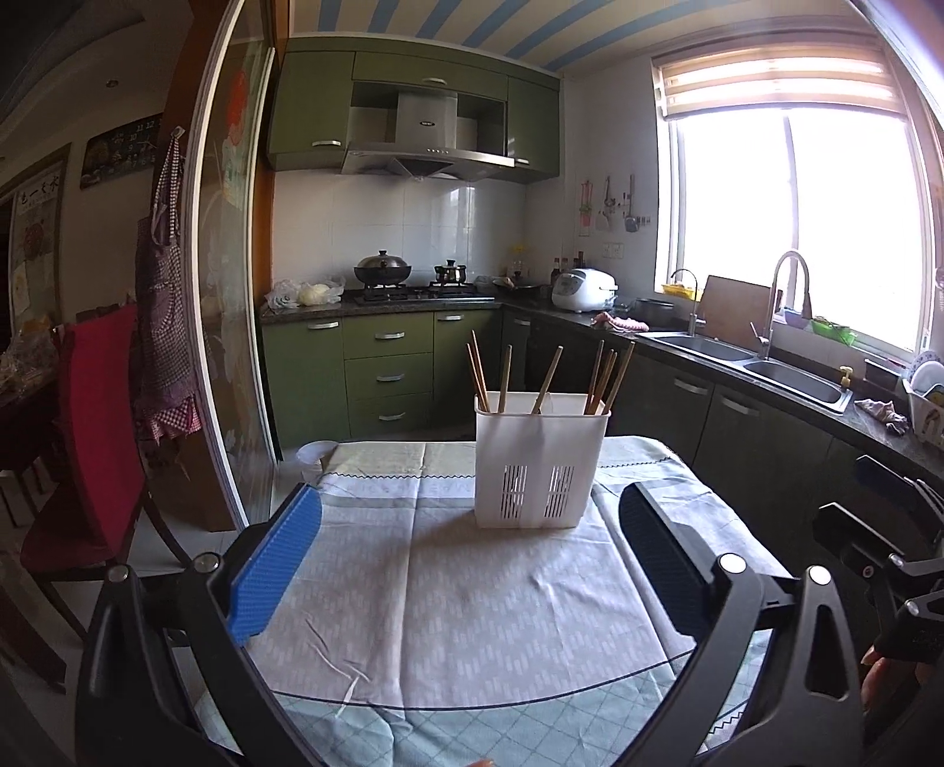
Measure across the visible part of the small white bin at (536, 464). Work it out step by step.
Actual span ~ 13.6 cm
Opposite edges: (475, 459), (597, 461)
Span in the image = sqrt((597 - 475)**2 + (461 - 459)**2) = 122 px
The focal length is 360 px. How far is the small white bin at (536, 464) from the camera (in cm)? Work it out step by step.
Distance from the camera = focal length * actual span / span in the image = 360 * 13.6 / 122 = 40.1 cm
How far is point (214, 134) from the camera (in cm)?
62.6
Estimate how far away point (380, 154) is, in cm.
158.0
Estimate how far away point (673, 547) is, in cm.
7.5
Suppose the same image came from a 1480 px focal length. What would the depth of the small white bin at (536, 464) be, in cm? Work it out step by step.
Distance from the camera = focal length * actual span / span in the image = 1480 * 13.6 / 122 = 165.0 cm
